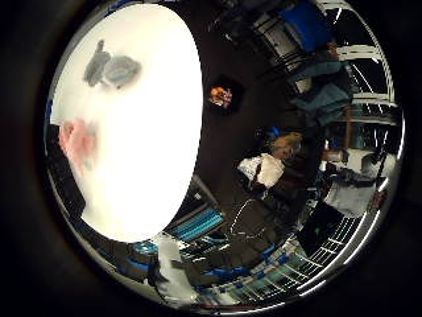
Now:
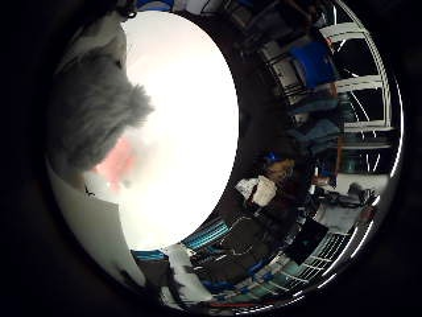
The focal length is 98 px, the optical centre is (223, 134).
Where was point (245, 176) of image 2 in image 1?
[247, 155]
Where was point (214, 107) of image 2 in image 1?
[163, 63]
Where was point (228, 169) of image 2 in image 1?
[193, 142]
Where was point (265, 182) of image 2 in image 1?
[270, 160]
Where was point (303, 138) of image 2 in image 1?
[309, 106]
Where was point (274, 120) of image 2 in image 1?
[275, 92]
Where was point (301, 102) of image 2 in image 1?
[300, 66]
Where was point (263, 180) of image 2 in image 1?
[267, 158]
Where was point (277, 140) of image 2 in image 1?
[280, 114]
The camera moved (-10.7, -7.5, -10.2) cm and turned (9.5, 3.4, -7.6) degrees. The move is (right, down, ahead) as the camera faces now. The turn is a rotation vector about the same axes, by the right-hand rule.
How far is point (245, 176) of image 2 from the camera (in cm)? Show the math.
Same point in image 1: (247, 155)
Lens distortion: small
Corrected for the turn = (247, 155) rotated by (-9.5, -3.4, 7.6) degrees = (238, 175)
Shift in x = 238 - 245 = -7 px, too small to triangulate
Depth by eye: about 127.9 cm
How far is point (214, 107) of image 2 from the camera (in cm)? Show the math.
Same point in image 1: (163, 63)
Lens distortion: too large to triangulate
Depth by eye: about 30.0 cm
